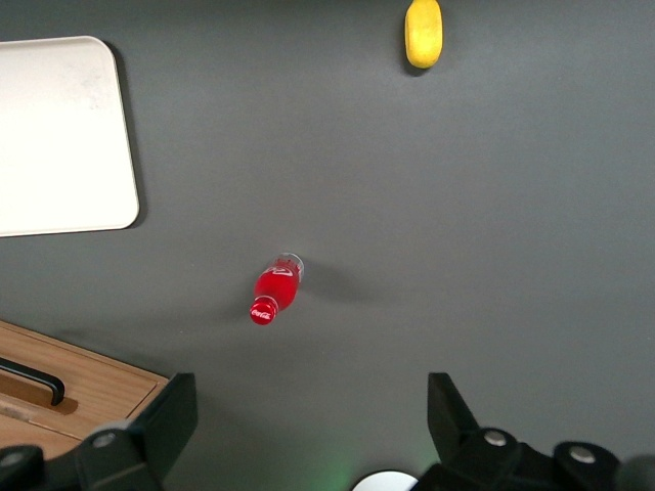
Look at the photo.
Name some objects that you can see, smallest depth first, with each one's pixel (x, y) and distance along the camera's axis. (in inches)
red coca-cola bottle: [274, 291], 18.7 in
yellow object: [424, 38], 19.3 in
wooden drawer cabinet: [99, 389], 22.9 in
white tray: [66, 163], 23.1 in

